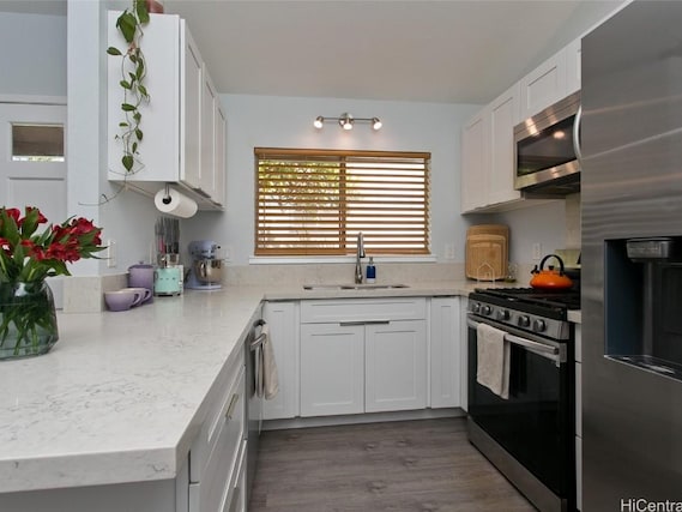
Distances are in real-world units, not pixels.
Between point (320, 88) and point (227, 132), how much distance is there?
79 centimetres

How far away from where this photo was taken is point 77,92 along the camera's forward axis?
1498 millimetres

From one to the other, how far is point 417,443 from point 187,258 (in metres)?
2.09

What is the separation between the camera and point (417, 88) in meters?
2.86

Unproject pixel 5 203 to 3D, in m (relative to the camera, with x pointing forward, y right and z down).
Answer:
(2.15, -1.99, -0.31)

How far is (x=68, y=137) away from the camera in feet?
4.90

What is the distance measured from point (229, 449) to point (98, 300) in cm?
89

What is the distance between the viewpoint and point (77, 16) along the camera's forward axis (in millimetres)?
1500

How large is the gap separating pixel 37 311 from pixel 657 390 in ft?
5.22

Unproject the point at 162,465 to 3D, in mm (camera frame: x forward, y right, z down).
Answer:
(450, -220, 259)

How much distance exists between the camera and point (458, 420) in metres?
2.53

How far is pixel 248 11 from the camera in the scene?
222cm

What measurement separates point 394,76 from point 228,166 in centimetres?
142

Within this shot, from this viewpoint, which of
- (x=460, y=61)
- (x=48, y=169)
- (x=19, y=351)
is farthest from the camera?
(x=460, y=61)

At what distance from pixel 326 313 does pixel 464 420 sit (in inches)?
47.8

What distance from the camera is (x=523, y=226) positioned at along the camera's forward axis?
2.79 metres

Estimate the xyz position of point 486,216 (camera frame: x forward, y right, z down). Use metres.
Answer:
(3.12, 1.22, -0.33)

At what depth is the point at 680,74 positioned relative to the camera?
0.97 metres

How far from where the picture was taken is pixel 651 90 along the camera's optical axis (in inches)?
41.4

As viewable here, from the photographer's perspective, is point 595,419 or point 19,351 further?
point 595,419

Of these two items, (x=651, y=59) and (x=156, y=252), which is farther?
(x=156, y=252)

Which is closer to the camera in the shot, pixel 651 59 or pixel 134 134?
pixel 651 59

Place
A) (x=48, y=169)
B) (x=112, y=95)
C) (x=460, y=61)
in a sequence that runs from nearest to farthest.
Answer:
1. (x=112, y=95)
2. (x=48, y=169)
3. (x=460, y=61)
